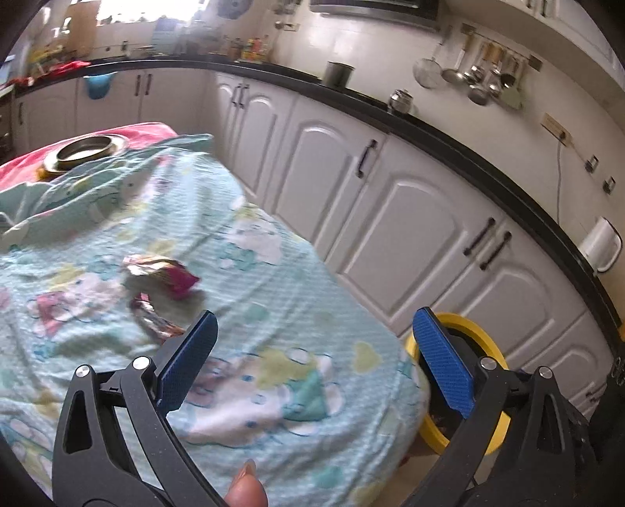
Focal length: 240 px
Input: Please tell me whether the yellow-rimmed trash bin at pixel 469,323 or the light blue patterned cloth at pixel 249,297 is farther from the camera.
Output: The yellow-rimmed trash bin.
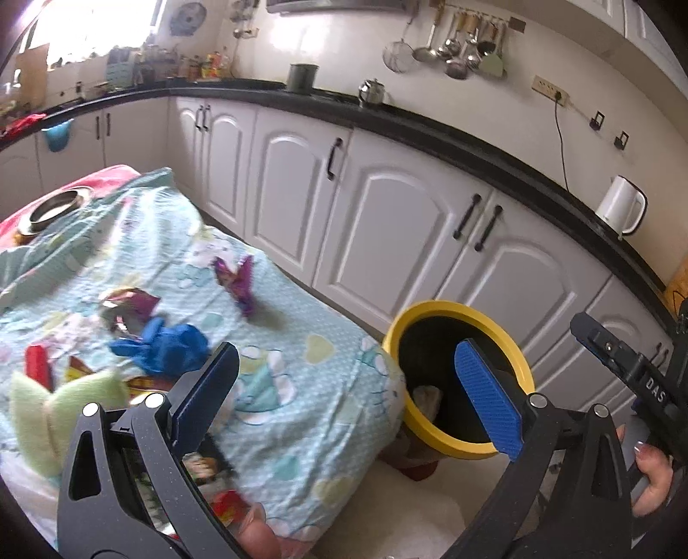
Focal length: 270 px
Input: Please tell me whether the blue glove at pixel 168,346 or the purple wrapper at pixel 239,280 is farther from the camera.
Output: The purple wrapper.
